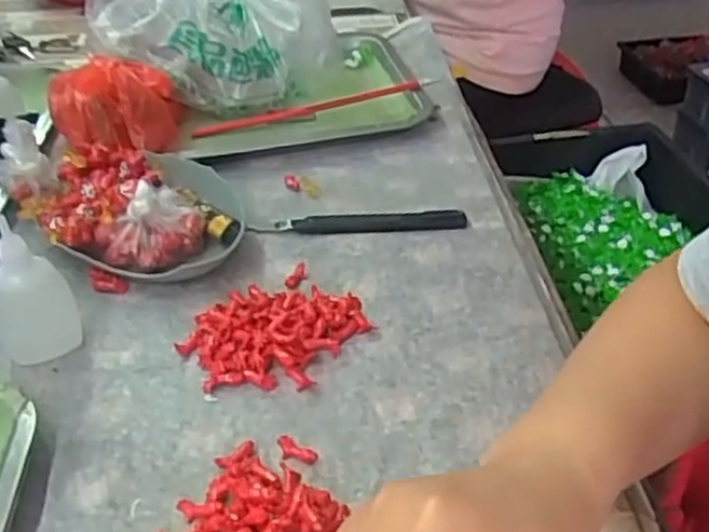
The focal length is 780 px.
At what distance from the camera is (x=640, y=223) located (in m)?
0.954

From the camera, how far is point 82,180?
54.4 cm

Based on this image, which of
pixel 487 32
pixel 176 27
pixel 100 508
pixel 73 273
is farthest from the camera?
pixel 487 32

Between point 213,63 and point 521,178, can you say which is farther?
point 521,178

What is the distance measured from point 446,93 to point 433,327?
300 millimetres

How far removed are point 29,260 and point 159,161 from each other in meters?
0.169

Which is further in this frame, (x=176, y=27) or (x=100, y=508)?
(x=176, y=27)

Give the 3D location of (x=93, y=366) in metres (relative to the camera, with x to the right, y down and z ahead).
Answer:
(-0.156, 0.060, 0.466)

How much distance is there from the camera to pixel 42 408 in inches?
17.30

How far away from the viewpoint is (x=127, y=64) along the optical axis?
62.5cm

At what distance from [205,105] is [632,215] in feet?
1.869

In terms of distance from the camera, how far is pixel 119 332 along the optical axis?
0.489 m

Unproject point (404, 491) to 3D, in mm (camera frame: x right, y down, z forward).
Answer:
(14, 66, 227)

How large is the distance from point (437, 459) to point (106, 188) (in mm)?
294

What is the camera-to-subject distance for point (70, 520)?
38.3 cm

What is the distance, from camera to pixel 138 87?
0.603 m

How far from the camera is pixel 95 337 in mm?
487

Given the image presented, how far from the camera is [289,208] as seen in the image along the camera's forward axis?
1.938ft

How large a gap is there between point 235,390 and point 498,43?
0.857 metres

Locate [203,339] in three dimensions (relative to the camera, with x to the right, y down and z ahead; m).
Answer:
(-0.092, 0.045, 0.476)

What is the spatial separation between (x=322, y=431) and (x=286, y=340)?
6.1 centimetres

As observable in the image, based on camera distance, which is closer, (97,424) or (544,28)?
(97,424)

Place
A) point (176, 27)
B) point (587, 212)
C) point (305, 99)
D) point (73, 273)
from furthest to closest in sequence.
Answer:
point (587, 212), point (305, 99), point (176, 27), point (73, 273)
